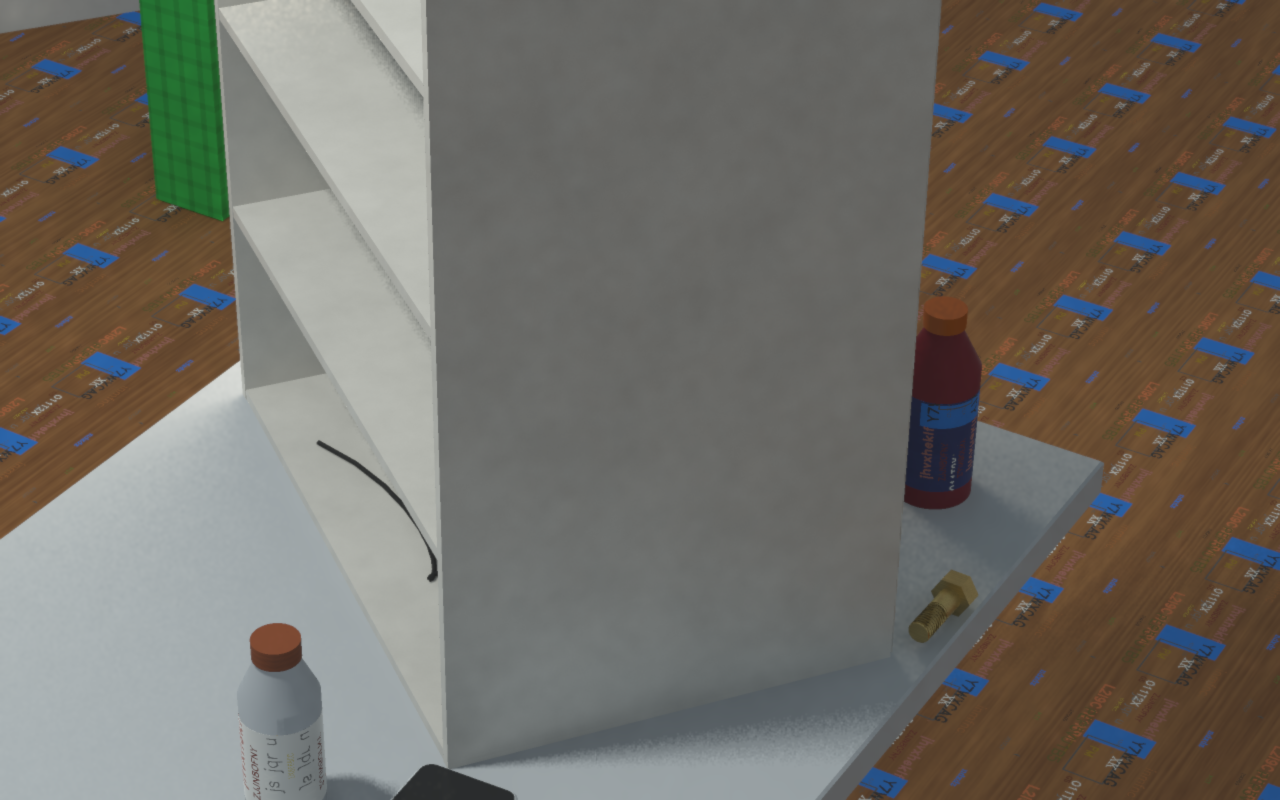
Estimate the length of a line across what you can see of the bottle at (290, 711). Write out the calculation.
True size ≈ 4.8 cm
Endpoints: (238, 715), (321, 710)
Size in the image = √((321 - 238)² + (715 - 710)²) = 83 px
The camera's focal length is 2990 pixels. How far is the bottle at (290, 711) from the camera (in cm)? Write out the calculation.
Depth = focal length · true size / size in the image = 2990 · 4.8 / 83 = 172.9 cm
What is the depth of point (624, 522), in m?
1.801
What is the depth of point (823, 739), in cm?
187.9
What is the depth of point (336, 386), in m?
1.922
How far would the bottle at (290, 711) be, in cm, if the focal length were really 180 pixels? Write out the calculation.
Depth = focal length · true size / size in the image = 180 · 4.8 / 83 = 10.4 cm
